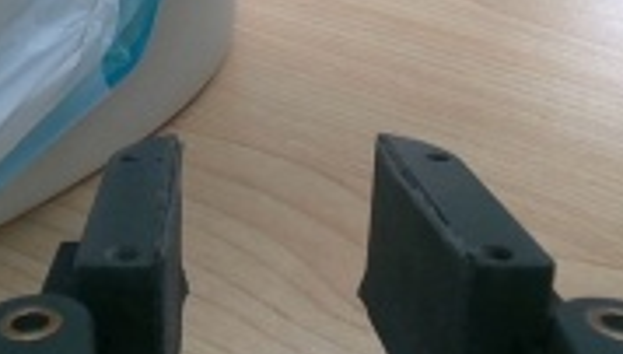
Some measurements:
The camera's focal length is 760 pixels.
In camera coordinates, point x=274, y=68 has a depth of 25 centimeters.
In camera coordinates, point x=106, y=15 has a depth of 14 centimeters.
In camera coordinates, point x=596, y=187 has a depth of 21 centimeters.
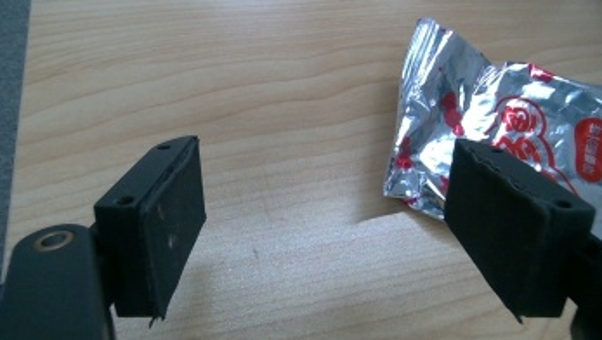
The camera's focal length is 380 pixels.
In camera coordinates, point x=188, y=118 has a depth of 16 centimeters.
In camera coordinates, point x=191, y=39 has a depth of 19 centimeters.
In camera coordinates, point x=271, y=306 has a depth of 13 centimeters.
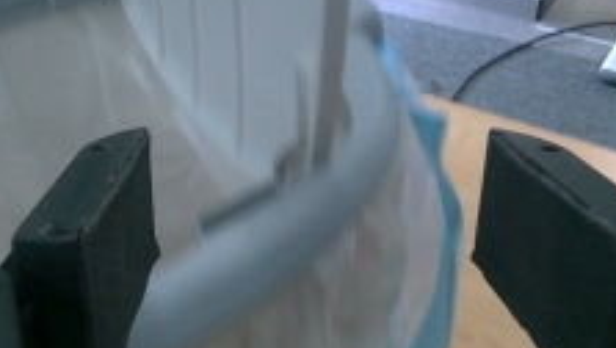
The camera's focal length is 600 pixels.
In camera coordinates, point x=103, y=214 has a depth of 7 centimeters.
In camera coordinates, point x=197, y=280 has a depth of 12 centimeters.
In camera coordinates, point x=379, y=241 has a depth of 16 centimeters.
